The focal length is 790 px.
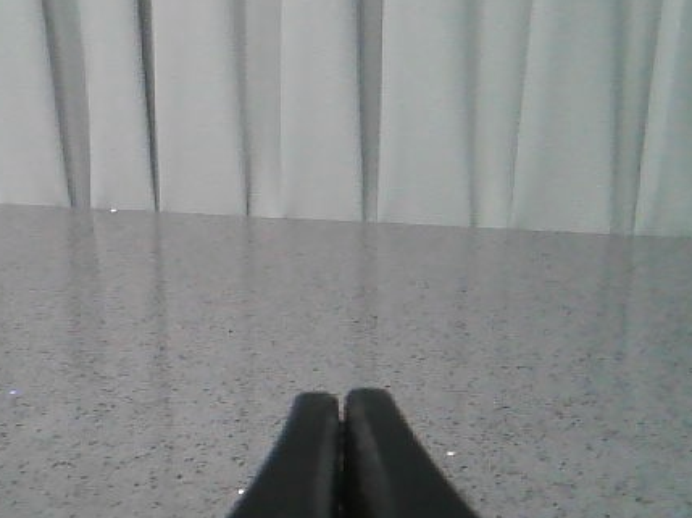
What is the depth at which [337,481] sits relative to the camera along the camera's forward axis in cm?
9.4

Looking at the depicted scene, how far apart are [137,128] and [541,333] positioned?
1.734 feet

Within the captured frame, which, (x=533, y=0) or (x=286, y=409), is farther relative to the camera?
(x=533, y=0)

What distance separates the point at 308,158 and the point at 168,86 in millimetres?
176

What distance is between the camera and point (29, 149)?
0.930 metres

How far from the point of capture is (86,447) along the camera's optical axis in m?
0.406

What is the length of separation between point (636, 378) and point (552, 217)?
36.9cm

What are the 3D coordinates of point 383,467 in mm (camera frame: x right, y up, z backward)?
(4, -24, -93)

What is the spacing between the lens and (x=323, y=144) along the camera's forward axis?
0.855 meters

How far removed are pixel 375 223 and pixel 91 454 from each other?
1.657 ft

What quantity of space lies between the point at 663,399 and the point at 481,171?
423 mm

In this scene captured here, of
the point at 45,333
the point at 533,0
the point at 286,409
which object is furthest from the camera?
the point at 533,0

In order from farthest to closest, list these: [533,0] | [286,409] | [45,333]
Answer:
[533,0]
[45,333]
[286,409]

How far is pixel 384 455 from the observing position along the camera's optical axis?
0.096 m

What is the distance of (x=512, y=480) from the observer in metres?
0.383

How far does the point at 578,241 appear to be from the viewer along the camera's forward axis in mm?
803

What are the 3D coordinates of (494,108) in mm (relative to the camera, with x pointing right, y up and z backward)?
(154, 156, -836)

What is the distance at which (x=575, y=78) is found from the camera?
802 millimetres

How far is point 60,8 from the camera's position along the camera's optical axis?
898mm

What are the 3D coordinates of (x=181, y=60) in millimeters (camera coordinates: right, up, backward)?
(-180, 217, -857)

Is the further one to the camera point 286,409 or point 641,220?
point 641,220

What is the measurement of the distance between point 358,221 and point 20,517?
56.1cm

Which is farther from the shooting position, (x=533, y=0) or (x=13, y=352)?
(x=533, y=0)
